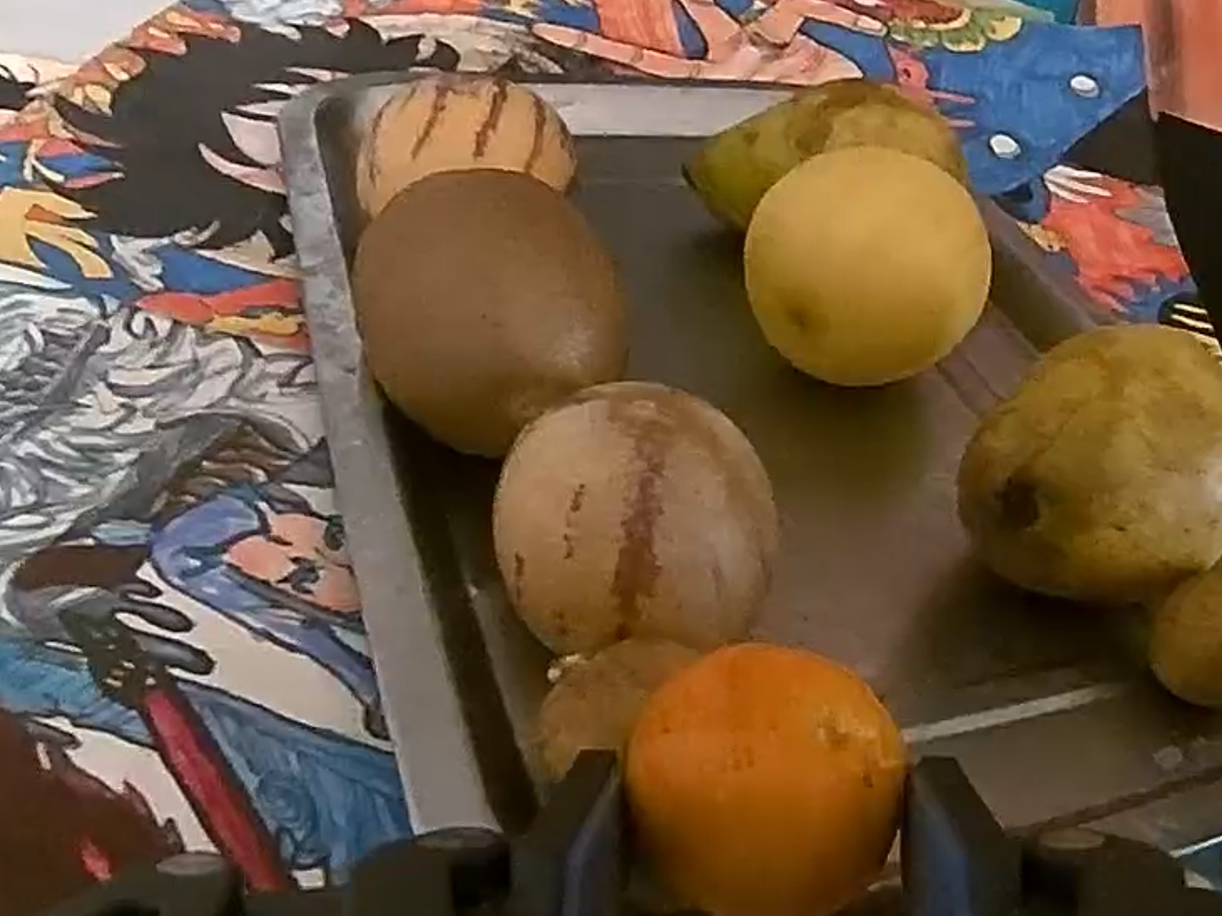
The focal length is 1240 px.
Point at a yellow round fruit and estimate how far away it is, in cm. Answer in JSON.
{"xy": [870, 261], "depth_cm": 27.0}
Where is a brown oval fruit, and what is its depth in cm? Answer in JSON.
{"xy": [488, 306], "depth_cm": 22.1}
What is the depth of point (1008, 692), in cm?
22.6
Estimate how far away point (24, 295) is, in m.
0.243
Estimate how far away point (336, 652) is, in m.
0.190
